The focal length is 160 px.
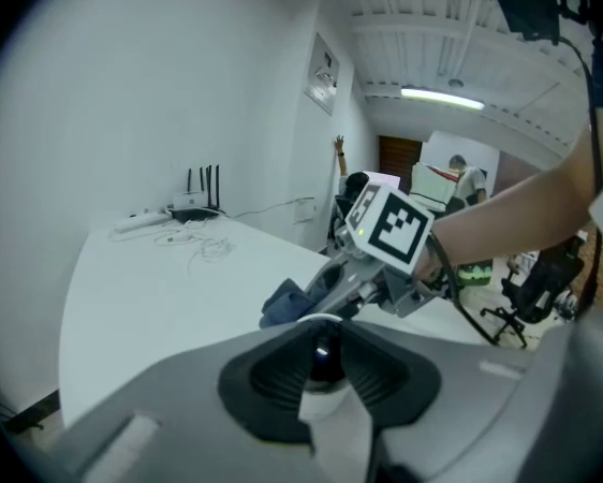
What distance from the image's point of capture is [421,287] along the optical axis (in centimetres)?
15.8

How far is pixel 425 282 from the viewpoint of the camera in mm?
161

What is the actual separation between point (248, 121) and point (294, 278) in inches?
42.51

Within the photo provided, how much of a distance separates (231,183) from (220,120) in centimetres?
38.0

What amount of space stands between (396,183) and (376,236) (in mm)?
2363

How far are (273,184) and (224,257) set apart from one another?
86.2 centimetres

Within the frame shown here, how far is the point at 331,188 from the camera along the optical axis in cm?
170.9

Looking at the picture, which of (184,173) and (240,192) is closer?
(184,173)

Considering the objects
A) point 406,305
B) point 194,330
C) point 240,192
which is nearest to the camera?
point 406,305

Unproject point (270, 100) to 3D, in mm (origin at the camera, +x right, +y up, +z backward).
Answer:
(-242, 1018, -954)

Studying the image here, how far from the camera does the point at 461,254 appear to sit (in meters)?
0.129

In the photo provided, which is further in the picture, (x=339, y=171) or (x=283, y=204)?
(x=339, y=171)

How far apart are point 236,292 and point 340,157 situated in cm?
178.7

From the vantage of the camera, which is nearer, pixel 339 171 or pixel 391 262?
pixel 391 262

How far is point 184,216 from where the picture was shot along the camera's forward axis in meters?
0.597

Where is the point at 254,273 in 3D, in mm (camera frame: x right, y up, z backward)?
(-106, -71, -359)

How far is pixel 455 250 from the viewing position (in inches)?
5.20

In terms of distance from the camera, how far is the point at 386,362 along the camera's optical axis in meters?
0.058

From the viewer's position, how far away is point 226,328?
8.67 inches

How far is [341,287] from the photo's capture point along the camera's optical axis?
0.155 meters

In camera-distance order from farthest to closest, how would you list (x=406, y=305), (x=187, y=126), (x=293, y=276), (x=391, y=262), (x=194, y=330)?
(x=187, y=126) > (x=293, y=276) > (x=194, y=330) > (x=406, y=305) > (x=391, y=262)

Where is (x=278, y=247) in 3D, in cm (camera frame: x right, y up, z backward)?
(-7.0, -1.8, -49.1)

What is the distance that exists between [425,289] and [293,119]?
3.942 ft
